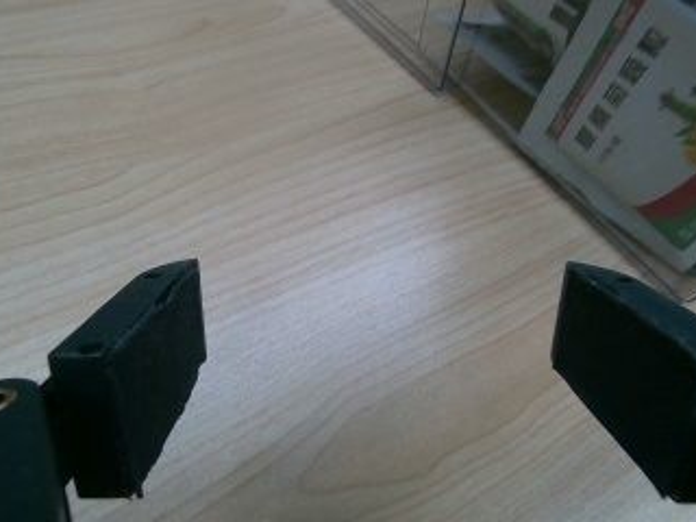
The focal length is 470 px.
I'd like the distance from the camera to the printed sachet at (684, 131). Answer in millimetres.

142 millimetres

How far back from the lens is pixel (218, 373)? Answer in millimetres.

135 millimetres

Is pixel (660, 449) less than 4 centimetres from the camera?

no

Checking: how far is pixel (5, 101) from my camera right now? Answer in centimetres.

19.1 centimetres

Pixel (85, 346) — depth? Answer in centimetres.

6.4 centimetres

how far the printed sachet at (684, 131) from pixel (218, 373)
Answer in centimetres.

15.4 centimetres

